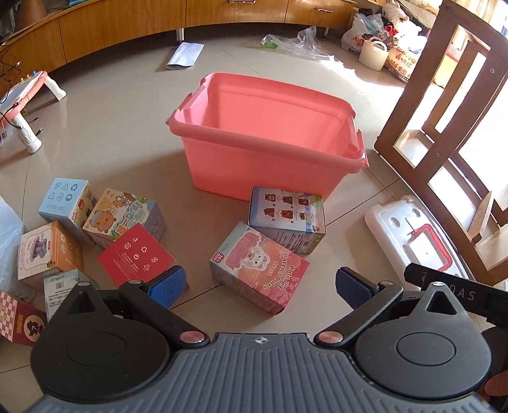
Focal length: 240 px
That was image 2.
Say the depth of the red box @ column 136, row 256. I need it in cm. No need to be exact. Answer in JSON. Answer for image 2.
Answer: {"estimate_cm": 23}
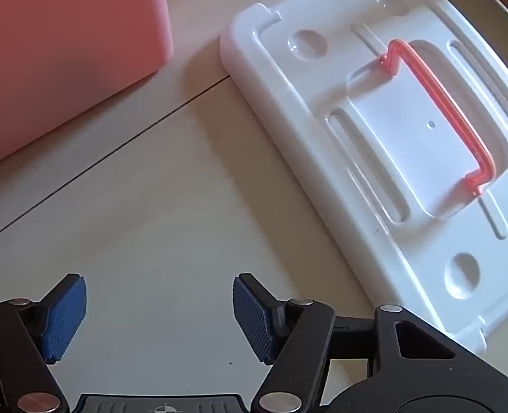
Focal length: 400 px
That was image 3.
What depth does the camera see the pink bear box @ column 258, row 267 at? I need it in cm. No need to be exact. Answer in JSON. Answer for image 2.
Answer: {"estimate_cm": 28}
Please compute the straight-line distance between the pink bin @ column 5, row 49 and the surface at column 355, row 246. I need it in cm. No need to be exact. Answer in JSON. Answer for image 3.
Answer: {"estimate_cm": 22}
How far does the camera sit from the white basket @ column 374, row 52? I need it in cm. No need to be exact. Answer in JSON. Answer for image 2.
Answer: {"estimate_cm": 91}
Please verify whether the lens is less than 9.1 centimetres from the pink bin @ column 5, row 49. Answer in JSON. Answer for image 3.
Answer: {"estimate": false}
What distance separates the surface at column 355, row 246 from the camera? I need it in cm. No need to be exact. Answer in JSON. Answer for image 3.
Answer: {"estimate_cm": 23}
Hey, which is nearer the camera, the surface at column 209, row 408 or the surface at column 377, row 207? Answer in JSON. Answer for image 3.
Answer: {"estimate": "surface at column 209, row 408"}
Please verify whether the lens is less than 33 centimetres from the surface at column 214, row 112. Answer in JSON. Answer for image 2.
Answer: {"estimate": false}
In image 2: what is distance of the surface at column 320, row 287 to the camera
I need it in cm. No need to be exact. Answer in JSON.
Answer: {"estimate_cm": 35}
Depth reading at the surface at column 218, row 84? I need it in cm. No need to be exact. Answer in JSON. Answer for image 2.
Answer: {"estimate_cm": 39}
